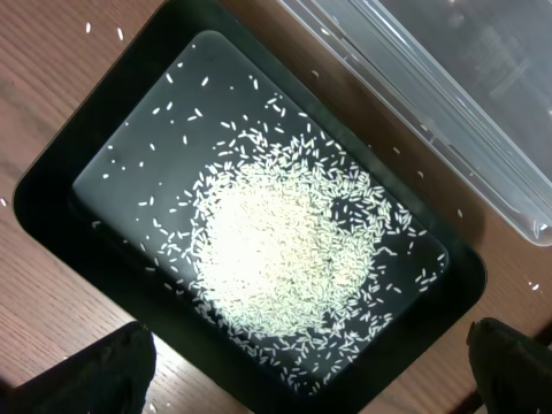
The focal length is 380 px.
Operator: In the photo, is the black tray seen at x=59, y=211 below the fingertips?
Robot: No.
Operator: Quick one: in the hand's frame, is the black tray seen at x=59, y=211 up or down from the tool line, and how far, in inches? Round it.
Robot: 2 in down.
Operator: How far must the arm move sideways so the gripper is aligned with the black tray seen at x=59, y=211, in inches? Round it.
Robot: 7 in to the left.
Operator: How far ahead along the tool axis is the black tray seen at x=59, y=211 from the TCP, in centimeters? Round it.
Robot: 16 cm.
